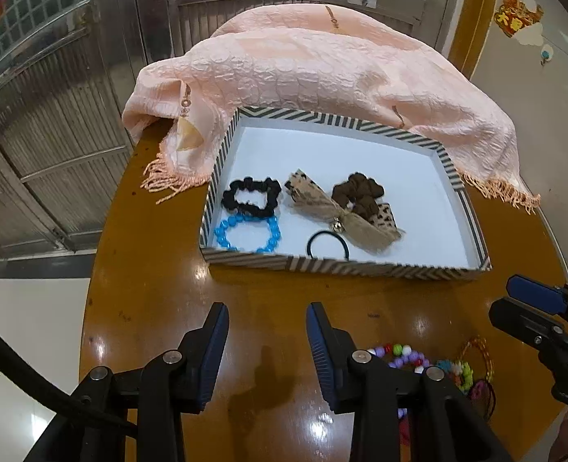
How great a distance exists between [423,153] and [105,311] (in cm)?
49.5

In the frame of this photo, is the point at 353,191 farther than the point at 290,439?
Yes

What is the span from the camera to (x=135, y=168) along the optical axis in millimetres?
308

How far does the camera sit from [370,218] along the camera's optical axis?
10.74 inches

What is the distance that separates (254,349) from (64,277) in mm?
1404

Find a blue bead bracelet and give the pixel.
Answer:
(248, 233)

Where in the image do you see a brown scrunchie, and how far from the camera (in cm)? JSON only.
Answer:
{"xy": [358, 192], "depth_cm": 27.4}

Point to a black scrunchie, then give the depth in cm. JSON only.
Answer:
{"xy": [251, 196], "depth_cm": 28.3}

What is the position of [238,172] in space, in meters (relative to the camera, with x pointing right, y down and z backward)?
(-0.055, -0.073, -0.301)

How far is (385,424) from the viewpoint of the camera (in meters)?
0.046

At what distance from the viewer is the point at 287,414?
0.169m

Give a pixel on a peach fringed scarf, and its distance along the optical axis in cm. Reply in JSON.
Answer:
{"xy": [330, 79], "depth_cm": 29.8}

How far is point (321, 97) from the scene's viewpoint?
0.322 m

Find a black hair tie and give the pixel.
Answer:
(328,245)

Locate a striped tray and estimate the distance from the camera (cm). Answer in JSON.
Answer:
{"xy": [345, 267], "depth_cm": 22.4}

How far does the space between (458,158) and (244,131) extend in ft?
1.258

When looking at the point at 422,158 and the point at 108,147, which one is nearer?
the point at 422,158

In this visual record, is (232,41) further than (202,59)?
Yes

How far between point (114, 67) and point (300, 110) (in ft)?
1.771

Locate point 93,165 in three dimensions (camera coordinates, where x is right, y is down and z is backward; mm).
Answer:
(-669, -245, -681)

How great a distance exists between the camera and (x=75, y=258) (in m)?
1.031

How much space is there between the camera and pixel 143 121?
354 millimetres

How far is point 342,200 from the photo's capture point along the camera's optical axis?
10.33 inches
